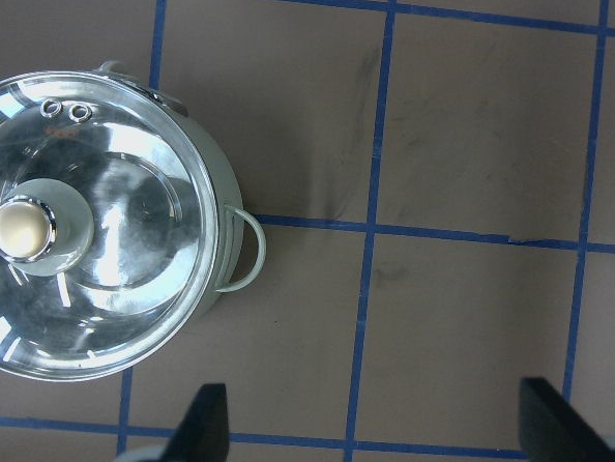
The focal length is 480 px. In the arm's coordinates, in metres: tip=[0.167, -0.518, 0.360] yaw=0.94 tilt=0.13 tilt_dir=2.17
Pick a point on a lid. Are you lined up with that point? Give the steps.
Lid: at (109, 219)
Spot straight below the gripper: (332, 276)
Error right in the picture ≈ -0.188 m
Error up in the picture ≈ 0.062 m
Picture right, in the arm's axes = (cos(yaw), sin(yaw)) = (cos(0.94), sin(0.94)) = (0.590, 0.808)
Picture up, in the arm's axes = (-sin(yaw), cos(yaw)) = (-0.808, 0.590)
Move = error right × picture right + error up × picture up = -0.188 × (0.590, 0.808) + 0.062 × (-0.808, 0.590) = (-0.161, -0.115) m
Target = tip + move = (0.167, -0.518) + (-0.161, -0.115) = (0.006, -0.633) m
Distance to move = √((-0.161)² + (-0.115)²) = 0.198 m
Lined up (within 0.02 m)? 0.198 ≥ 0.02, so no
